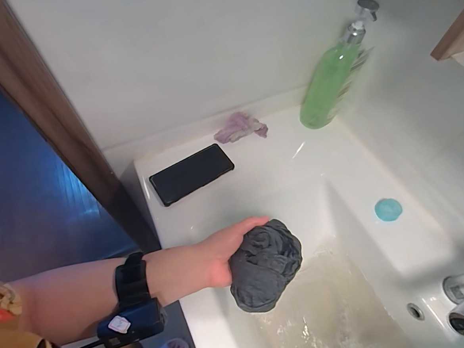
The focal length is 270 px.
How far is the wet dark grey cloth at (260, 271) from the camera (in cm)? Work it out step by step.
Edges: (287, 229), (237, 306)
True size parallel to the image plane ≈ 13.1 cm
Apparent size = √((287 - 237)² + (306 - 229)²) = 92 px
Distance = focal length · true size / apparent size = 270 · 13.1 / 92 = 38.4 cm
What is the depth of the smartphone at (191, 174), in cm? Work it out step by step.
Edges: (156, 193), (225, 153)
True size parallel to the image plane ≈ 17.0 cm
Apparent size = √((225 - 156)² + (193 - 153)²) = 80 px
Distance = focal length · true size / apparent size = 270 · 17.0 / 80 = 57.4 cm
